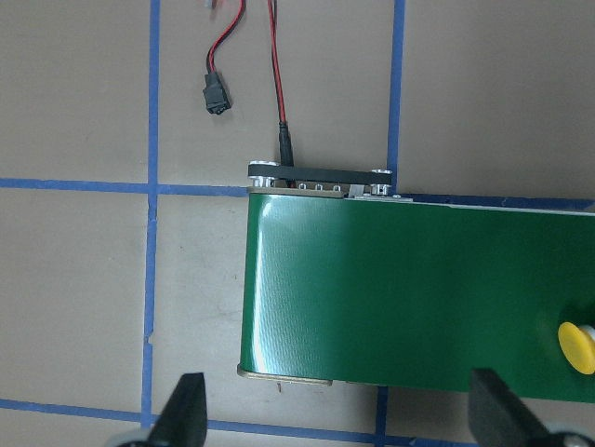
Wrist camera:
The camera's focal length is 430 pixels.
Looking at this photo, what's the depth of pixel <502, 112>? I need it in metres. Return JSON.
Answer: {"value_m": 0.404}
Pixel <382, 100> is less than 0.21 m from camera, true? Return JSON.
Answer: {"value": false}
Range to pixel <164, 269>? I need it in metres. Return JSON.
Answer: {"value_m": 0.441}
quick check: pixel <203, 386> or pixel <314, 427> closer to cam? Return JSON.
Answer: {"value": "pixel <203, 386>"}
